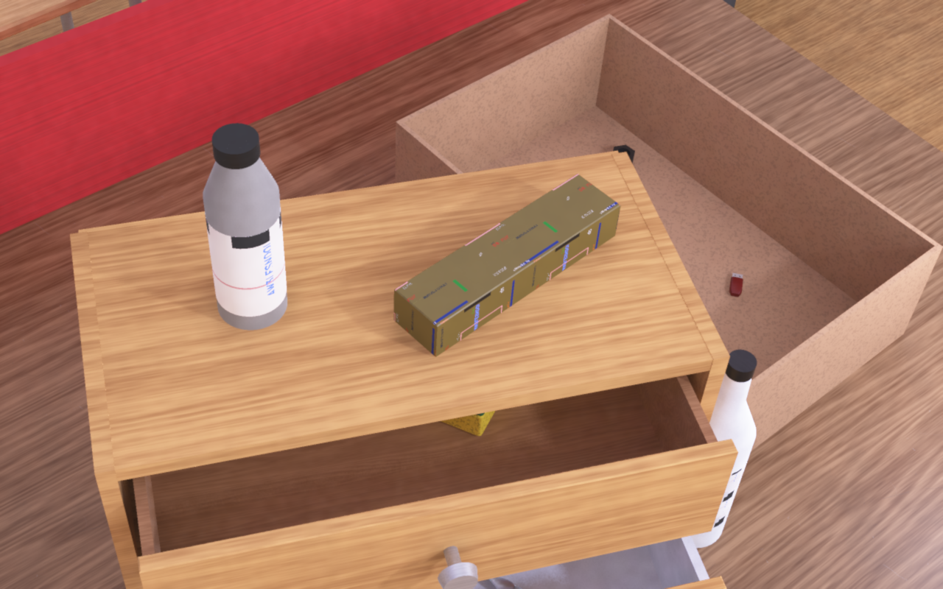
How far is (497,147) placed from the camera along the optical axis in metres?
1.984

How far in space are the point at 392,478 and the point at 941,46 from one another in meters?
3.039

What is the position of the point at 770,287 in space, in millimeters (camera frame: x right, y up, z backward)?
(413, 10, -1857)

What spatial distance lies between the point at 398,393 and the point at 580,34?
3.706 feet

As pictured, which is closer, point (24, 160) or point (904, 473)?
point (904, 473)

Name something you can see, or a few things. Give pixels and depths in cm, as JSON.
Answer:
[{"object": "bottle", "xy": [244, 231], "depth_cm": 89.0}]

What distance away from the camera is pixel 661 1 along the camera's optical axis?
229.6 cm

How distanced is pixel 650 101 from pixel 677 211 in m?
0.174

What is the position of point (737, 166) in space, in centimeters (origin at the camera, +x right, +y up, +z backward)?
(37.7, 18.1, -190.8)

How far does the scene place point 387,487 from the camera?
1.020m

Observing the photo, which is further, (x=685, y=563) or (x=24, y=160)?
(x=24, y=160)

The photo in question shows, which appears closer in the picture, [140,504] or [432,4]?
[140,504]

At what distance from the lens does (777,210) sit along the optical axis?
188.6 centimetres

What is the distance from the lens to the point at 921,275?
1.704 meters

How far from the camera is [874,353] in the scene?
1778 mm

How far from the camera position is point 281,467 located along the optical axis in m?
1.027

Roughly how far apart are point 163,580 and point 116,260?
26.1 cm

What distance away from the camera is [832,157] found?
2049mm
